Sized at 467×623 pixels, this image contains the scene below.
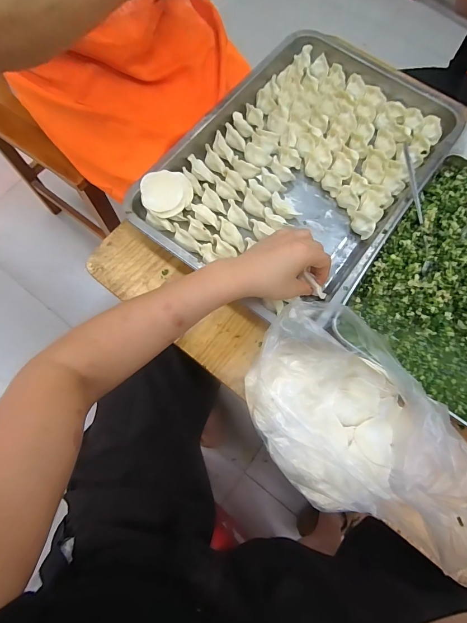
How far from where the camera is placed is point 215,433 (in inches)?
33.26

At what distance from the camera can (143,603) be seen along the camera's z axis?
0.349 m

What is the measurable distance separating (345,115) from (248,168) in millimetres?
191

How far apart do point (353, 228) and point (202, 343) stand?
282 millimetres

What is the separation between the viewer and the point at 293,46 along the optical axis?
57.5 cm

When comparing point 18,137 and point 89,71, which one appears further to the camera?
point 18,137

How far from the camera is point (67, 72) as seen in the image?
507 millimetres

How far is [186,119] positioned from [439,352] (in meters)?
0.538

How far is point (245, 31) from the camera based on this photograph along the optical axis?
1633 millimetres

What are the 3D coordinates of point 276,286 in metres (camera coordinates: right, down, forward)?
(0.052, -0.029, 0.394)

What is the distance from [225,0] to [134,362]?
1.913m

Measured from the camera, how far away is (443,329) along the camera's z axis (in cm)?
44.3

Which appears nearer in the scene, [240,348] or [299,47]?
[240,348]

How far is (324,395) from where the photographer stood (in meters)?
0.385

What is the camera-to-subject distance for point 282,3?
155.0 centimetres

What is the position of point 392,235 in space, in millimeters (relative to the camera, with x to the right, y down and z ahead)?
(224, -106, 462)

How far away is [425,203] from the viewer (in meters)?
0.482

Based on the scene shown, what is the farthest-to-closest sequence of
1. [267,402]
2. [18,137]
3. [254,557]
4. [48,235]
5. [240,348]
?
[48,235], [18,137], [254,557], [240,348], [267,402]

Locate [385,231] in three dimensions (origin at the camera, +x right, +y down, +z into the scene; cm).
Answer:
(21.0, -10.9, 45.3)

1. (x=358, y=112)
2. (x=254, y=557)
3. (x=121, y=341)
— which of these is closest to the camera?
(x=121, y=341)

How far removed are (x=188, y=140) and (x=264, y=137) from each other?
119 mm

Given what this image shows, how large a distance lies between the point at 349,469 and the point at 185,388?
10.20 inches

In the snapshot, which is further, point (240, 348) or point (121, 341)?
point (240, 348)
